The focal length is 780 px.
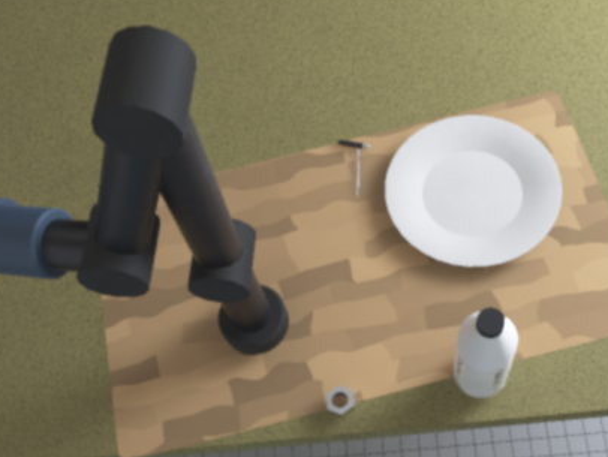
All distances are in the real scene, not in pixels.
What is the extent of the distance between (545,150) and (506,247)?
0.522ft

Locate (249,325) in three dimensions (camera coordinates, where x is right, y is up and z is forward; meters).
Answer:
(-0.066, -0.119, 0.957)

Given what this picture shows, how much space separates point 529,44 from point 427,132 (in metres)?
0.229

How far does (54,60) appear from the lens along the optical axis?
1.284 metres

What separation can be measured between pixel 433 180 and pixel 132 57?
0.587 m

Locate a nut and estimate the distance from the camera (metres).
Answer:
(337, 393), 0.947 metres

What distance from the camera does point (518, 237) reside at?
3.323 ft

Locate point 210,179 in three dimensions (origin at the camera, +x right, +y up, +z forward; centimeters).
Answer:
(-8.2, 4.3, 70.0)

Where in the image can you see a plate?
(473, 191)

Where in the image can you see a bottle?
(484,352)

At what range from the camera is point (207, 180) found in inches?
27.30

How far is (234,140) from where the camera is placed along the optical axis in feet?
3.822

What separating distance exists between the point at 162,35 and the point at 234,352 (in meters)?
0.510

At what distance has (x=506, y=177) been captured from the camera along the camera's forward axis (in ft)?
3.503

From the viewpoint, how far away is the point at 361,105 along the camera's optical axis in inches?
45.82

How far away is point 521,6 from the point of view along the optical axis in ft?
3.978

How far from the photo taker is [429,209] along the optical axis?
1061mm

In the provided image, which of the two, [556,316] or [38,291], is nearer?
[556,316]
